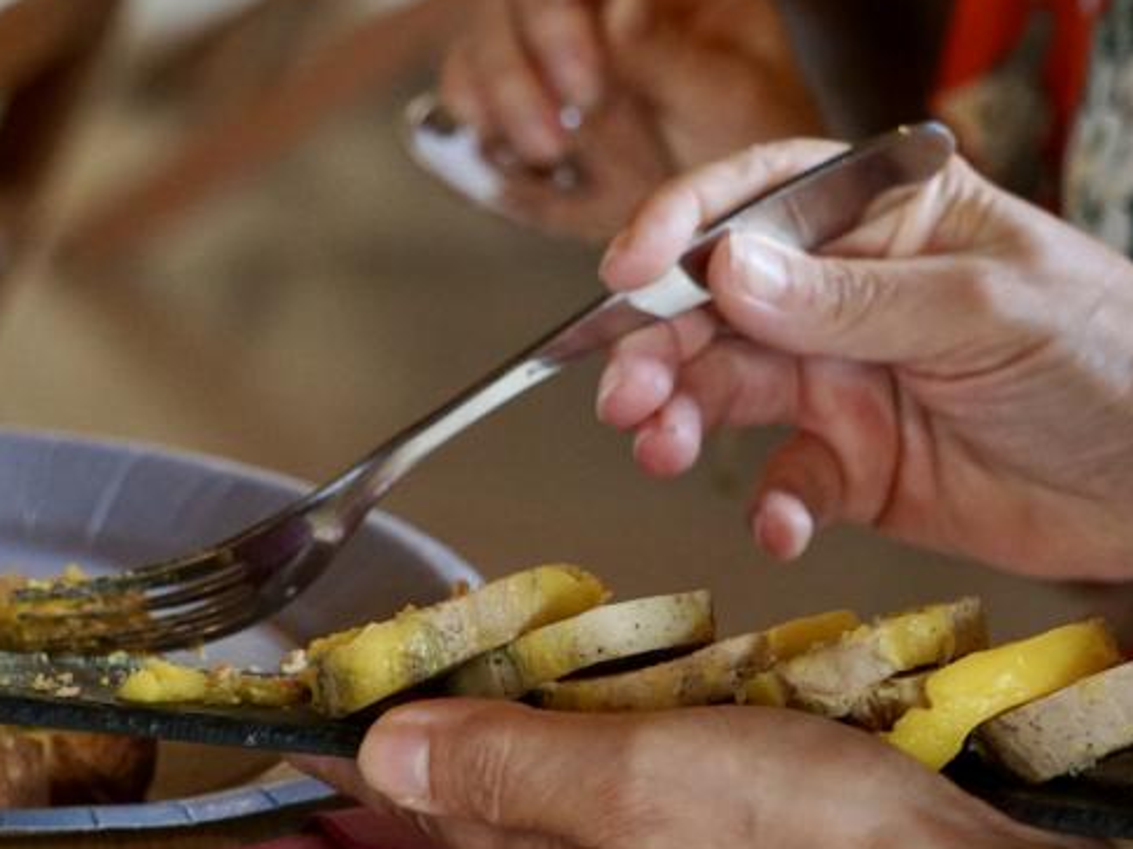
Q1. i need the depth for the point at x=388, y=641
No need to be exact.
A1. That's 725 mm.

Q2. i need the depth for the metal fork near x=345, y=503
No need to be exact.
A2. I'd estimate 810 mm.

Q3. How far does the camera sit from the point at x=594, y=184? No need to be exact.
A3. 1020 mm.

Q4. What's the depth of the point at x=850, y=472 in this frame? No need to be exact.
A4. Roughly 899 mm from the viewpoint.

